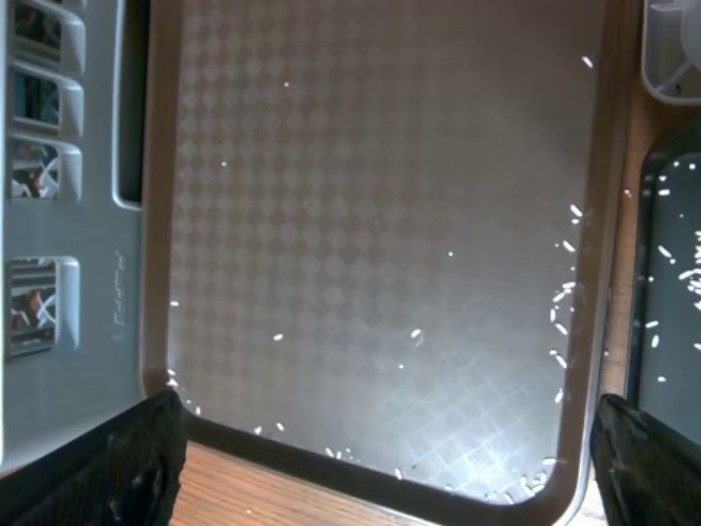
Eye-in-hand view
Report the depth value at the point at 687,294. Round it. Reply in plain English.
8 in, roughly.
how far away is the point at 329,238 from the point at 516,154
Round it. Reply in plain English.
Best guess: 5 in.
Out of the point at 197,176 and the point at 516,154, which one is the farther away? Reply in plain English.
I think the point at 197,176.
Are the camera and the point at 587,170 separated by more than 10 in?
nope
